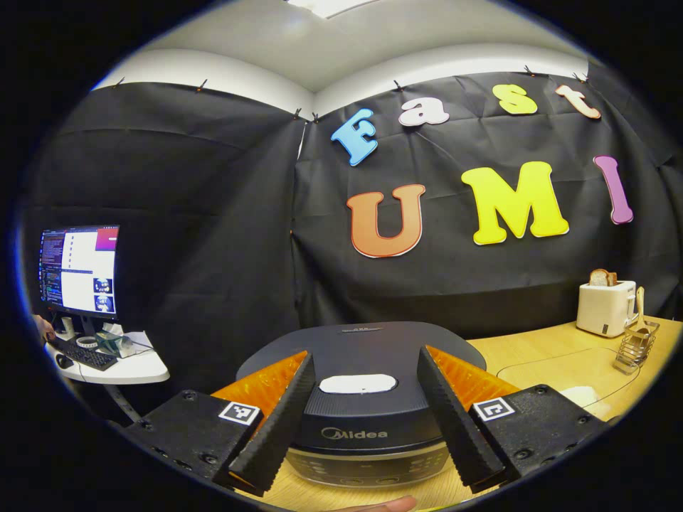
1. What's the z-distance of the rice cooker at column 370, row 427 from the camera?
8.7 centimeters
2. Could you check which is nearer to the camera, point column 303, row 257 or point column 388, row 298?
point column 388, row 298
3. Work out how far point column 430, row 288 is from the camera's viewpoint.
64.8 centimeters
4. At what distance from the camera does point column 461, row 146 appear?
62.3 centimeters
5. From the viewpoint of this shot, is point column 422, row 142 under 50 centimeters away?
no
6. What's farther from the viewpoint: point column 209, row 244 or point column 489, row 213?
point column 209, row 244
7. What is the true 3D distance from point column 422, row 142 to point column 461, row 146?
15.7 centimeters
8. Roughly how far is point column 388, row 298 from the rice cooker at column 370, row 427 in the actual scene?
64.3 centimeters
